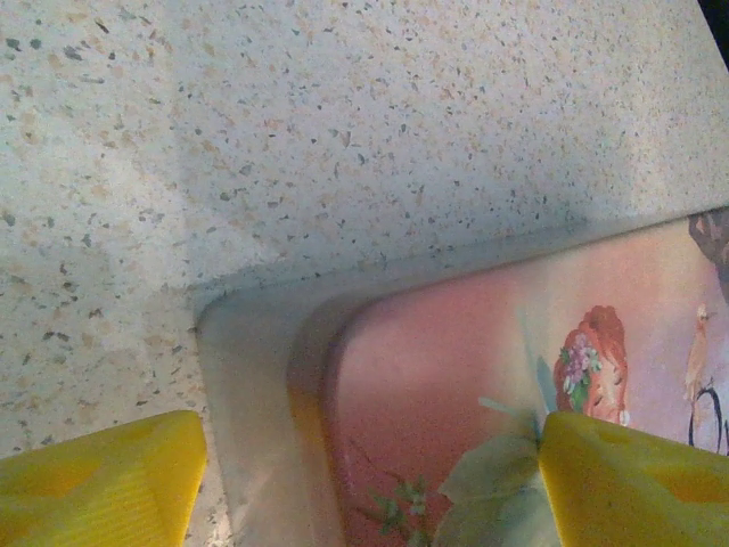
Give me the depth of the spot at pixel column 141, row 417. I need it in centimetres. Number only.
12.5
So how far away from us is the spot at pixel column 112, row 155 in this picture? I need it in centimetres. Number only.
12.2
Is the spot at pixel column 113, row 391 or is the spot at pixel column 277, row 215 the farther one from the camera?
spot at pixel column 277, row 215
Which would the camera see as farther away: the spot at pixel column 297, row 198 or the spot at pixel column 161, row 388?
spot at pixel column 297, row 198
